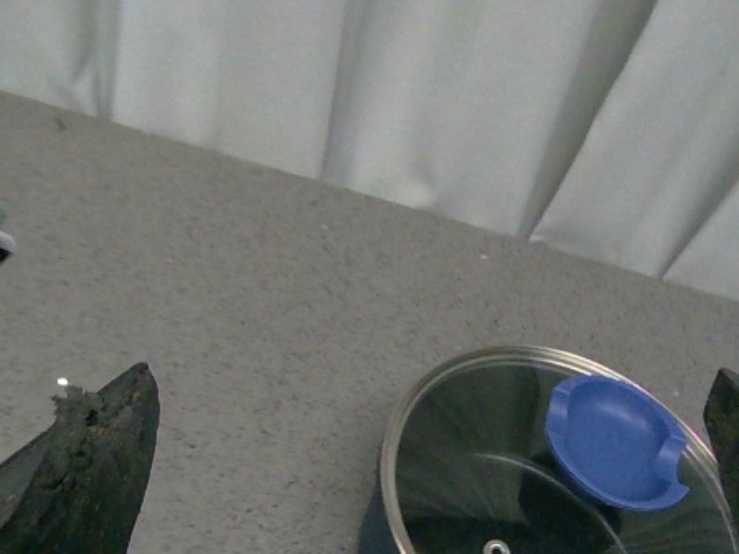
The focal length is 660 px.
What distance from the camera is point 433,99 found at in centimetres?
53.9

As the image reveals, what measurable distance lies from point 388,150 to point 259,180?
0.384 feet

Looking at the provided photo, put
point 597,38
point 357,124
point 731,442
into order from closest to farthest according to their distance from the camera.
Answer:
point 731,442 < point 597,38 < point 357,124

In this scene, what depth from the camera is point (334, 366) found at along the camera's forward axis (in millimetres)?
438

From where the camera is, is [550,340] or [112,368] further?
[550,340]

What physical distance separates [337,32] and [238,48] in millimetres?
87

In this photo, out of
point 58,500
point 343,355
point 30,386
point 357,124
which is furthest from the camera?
point 357,124

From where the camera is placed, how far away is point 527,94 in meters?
0.506

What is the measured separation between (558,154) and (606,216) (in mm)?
72

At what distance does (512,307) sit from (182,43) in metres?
0.349

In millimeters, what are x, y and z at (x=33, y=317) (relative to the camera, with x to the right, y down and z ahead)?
(-216, 26, 422)

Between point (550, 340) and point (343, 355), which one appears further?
point (550, 340)

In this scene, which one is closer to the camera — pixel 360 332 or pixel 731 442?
pixel 731 442

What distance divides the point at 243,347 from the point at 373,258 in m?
0.146

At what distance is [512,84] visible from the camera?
0.504 metres

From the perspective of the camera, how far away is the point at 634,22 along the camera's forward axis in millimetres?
475

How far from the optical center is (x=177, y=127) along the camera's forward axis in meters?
0.600

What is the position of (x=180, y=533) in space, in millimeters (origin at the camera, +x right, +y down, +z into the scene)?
(-95, 129, 331)

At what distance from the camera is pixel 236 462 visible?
0.368 metres

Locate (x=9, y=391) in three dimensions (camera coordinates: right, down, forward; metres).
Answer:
(-0.208, 0.066, 0.377)

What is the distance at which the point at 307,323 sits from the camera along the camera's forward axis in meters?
0.465

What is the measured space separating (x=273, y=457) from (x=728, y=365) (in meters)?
0.376

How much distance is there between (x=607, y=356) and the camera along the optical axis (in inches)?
19.80
